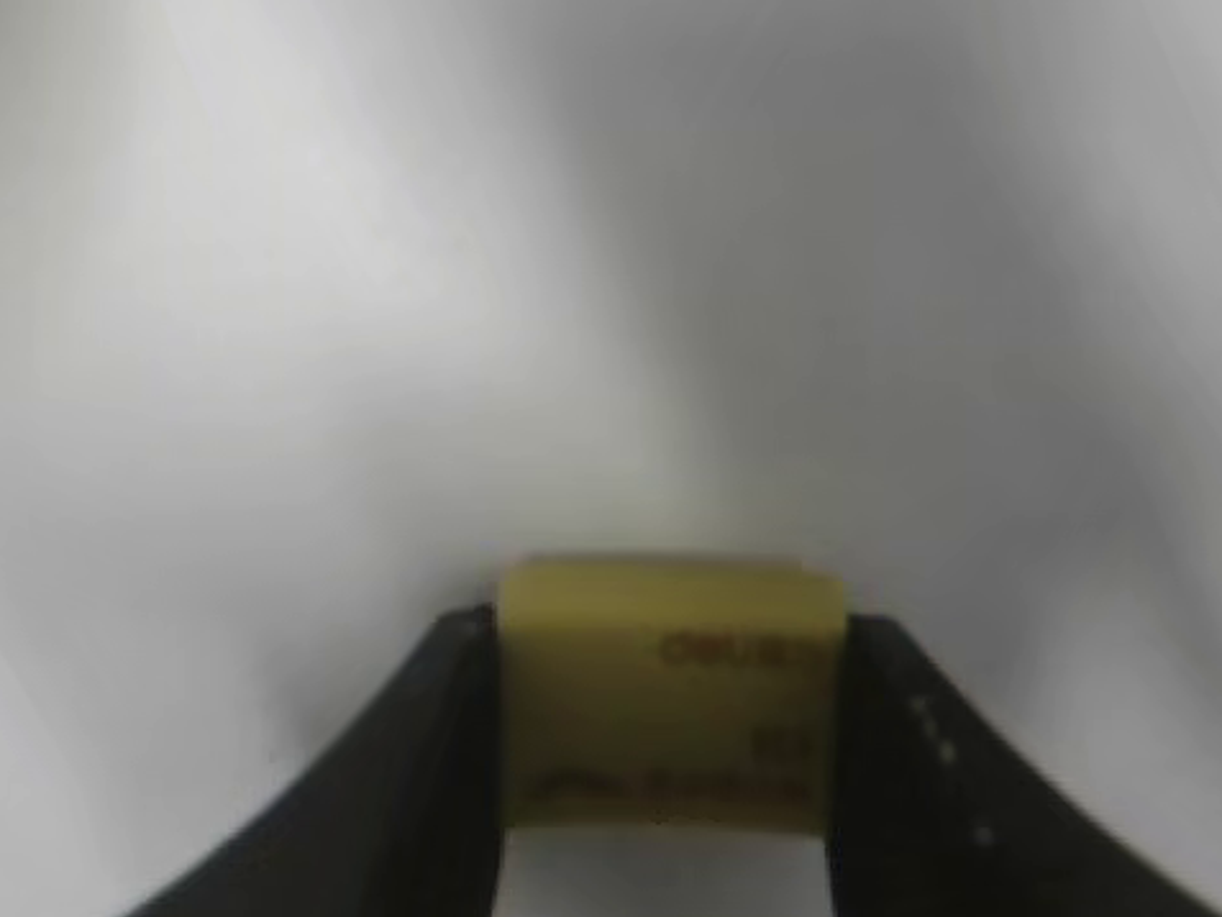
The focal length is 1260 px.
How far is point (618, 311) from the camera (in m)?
0.13
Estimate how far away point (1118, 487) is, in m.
0.13
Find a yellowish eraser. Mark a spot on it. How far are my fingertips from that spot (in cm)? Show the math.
Where the fingertips would meet: pixel (661, 704), depth ≈ 12.0 cm
Yellowish eraser: pixel (669, 687), depth ≈ 11.2 cm
Ahead = object depth − fingertip depth = 11.2 − 12.0 = -0.8 cm
Right of the fingertips ≈ 0.1 cm
Down from the fingertips ≈ -0.4 cm
Total distance = √(ahead² + right² + down²) = √((-0.8)² + 0.1² + (-0.4)²) = 0.9 cm
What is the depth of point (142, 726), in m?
0.14
